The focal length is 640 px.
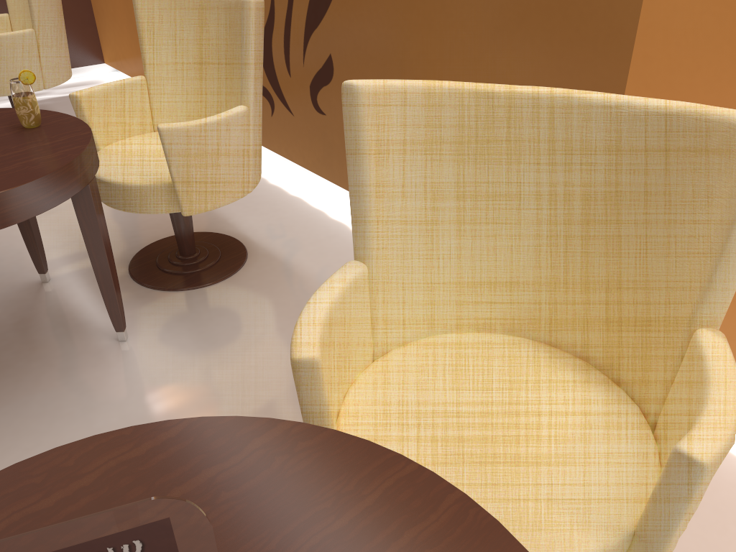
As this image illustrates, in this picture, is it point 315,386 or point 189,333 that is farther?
point 189,333

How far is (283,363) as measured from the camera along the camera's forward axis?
2.06 metres

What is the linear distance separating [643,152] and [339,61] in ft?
5.94

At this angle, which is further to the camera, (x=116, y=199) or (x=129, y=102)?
(x=129, y=102)

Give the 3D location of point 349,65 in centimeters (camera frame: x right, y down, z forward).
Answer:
(-8, -87, 264)

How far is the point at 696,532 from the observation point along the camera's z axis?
1.51 metres

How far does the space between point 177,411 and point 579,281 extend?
3.98ft

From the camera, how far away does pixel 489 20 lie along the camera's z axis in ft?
6.56

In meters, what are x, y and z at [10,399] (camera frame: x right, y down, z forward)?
(-1.08, 0.37, 1.93)

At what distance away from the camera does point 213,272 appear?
253 centimetres

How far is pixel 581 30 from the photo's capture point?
1762mm

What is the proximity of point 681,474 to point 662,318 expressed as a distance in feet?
1.22

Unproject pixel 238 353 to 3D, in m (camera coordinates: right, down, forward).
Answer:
(-0.43, 0.26, 2.11)

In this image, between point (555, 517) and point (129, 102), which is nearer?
point (555, 517)

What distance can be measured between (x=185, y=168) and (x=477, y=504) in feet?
5.39

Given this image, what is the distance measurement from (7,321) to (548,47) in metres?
2.04

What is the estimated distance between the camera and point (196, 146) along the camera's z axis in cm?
207

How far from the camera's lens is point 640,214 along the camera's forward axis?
116 cm

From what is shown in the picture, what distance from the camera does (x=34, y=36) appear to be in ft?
11.3

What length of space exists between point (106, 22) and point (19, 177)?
3.78 m

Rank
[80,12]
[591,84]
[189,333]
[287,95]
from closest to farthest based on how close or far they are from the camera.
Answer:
[591,84]
[189,333]
[287,95]
[80,12]

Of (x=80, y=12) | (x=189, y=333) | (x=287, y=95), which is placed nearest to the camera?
(x=189, y=333)

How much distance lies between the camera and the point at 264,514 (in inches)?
29.7
